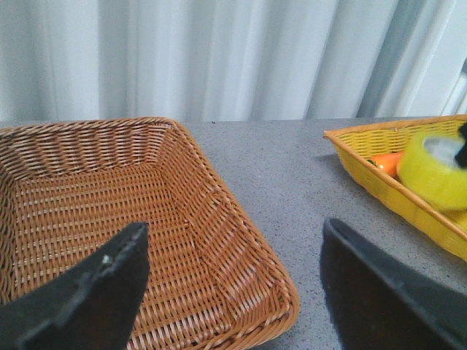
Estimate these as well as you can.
Taking x to grow rightward, would the offset dx = x_object - x_centre for the tape seen at (428,170) be negative or positive? Answer: positive
Camera's-eye view: which sideways move, right or left, would carry the gripper clear of the tape seen at (428,170)? Answer: left
